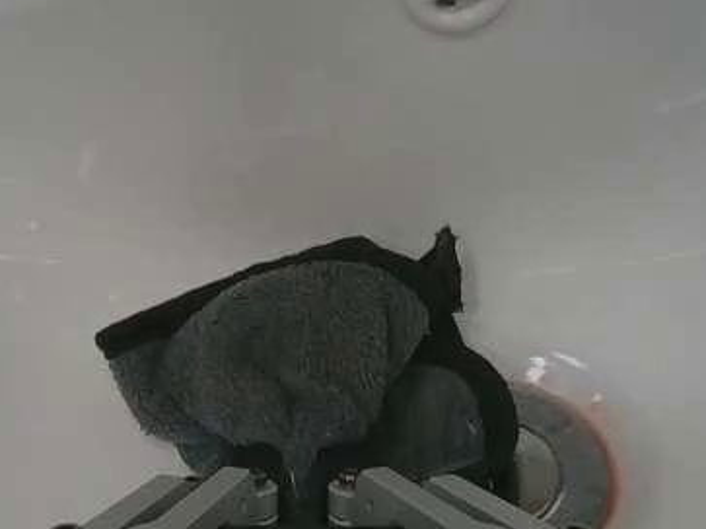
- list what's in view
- dark cloth, white sink basin, drain, overflow hole, gripper fingers
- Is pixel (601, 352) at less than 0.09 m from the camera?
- No.
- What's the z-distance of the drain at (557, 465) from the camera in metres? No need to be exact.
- Seen from the camera, the drain at (557, 465) lies at a depth of 0.21 m.
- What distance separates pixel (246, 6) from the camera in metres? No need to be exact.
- The picture puts pixel (246, 6) at a depth of 0.21 m.
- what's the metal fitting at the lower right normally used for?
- It's a drain, used to let water out of the basin.
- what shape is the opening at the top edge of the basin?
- It looks round, with a ring-shaped rim.
